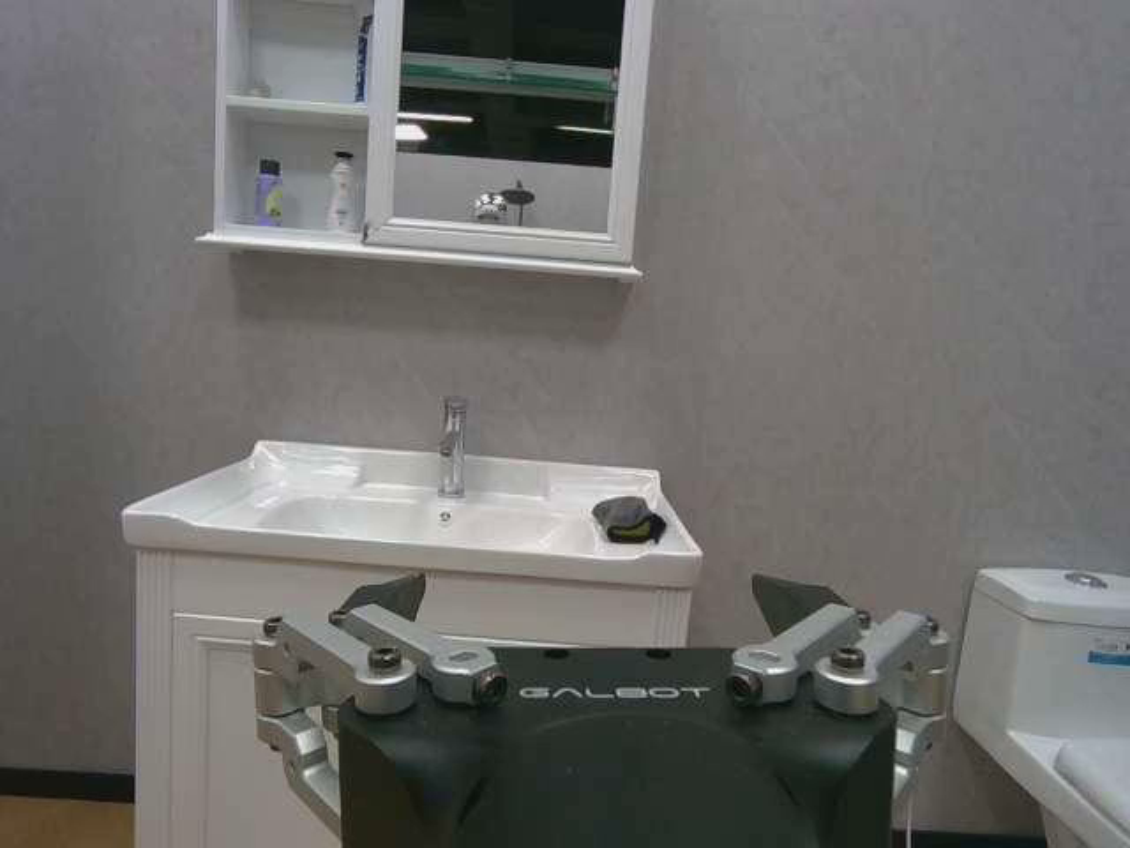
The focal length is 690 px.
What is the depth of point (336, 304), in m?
1.354
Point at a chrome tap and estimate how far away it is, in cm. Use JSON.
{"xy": [452, 405], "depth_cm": 128.7}
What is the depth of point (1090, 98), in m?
1.311
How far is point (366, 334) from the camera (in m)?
1.362
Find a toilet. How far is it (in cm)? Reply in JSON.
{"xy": [1042, 696], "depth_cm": 126.8}
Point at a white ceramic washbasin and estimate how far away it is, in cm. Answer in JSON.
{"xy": [301, 502], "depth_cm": 122.0}
